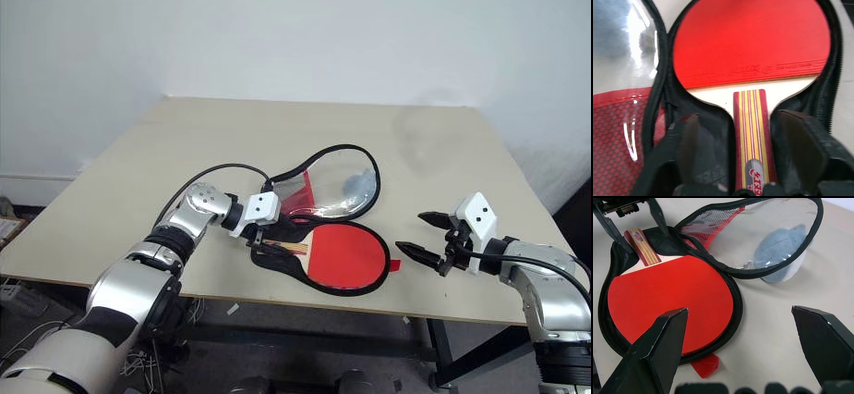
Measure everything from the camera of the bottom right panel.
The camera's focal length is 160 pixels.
I'd like to know how much farther point (761, 260) is than point (706, 369) from where the camera is.
=> 5.4 cm
Can you tell how much farther the camera is from the case at (736, 308) than from point (659, 323)?
=> 14.1 cm
For my depth test, please say which of point (606, 297) and point (801, 326) is the farther object.
=> Point (606, 297)
Need depth of point (758, 352) from the camera.
=> 18.8 cm
